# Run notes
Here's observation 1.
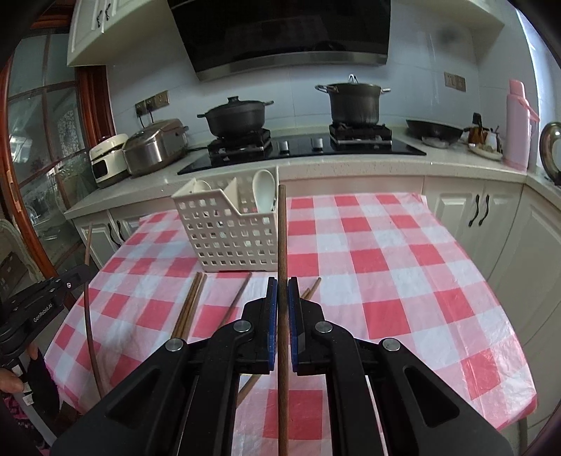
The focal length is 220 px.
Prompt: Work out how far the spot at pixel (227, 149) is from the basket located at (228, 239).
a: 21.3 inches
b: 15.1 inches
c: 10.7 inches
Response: a

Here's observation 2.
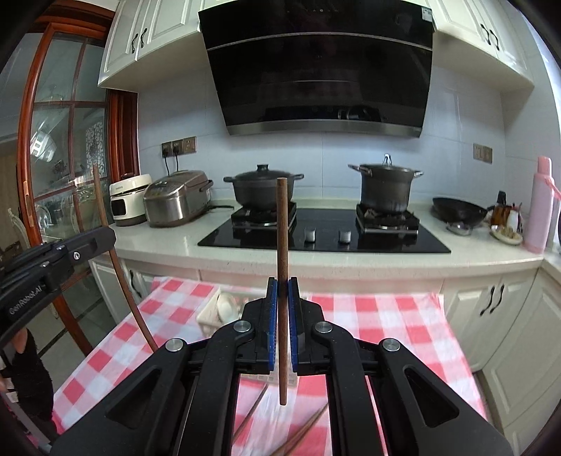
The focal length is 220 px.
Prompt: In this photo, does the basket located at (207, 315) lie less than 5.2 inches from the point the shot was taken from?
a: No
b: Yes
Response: a

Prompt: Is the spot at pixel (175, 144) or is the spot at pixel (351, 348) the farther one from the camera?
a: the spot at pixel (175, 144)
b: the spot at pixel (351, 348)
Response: a

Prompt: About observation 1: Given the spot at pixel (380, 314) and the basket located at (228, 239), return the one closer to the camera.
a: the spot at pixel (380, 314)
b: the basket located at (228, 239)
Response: a

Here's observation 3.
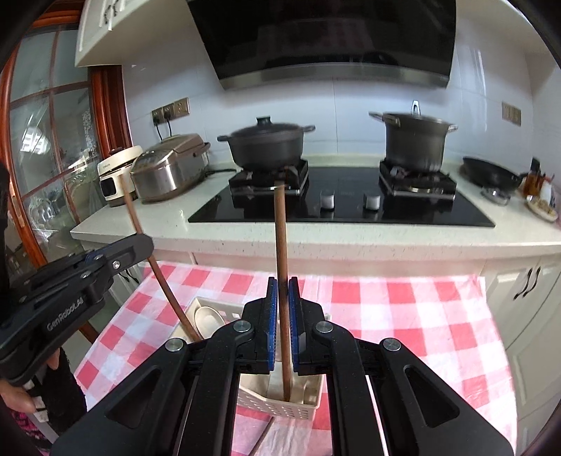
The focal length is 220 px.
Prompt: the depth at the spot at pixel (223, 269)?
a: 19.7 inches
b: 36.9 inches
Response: a

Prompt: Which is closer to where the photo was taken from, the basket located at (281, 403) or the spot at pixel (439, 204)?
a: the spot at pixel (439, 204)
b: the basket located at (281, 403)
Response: b

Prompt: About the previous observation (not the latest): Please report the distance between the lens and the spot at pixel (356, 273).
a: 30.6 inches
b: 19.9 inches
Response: b

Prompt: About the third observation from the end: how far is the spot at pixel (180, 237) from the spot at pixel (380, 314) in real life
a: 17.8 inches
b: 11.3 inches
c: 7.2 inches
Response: a

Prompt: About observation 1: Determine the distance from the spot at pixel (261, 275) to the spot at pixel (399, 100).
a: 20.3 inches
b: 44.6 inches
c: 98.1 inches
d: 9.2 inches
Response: b

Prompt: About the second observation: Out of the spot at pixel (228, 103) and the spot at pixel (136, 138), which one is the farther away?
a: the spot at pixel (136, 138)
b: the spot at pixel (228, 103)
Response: a

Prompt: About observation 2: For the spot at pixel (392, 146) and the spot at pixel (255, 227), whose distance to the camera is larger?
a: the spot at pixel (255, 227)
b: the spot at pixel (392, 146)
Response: b

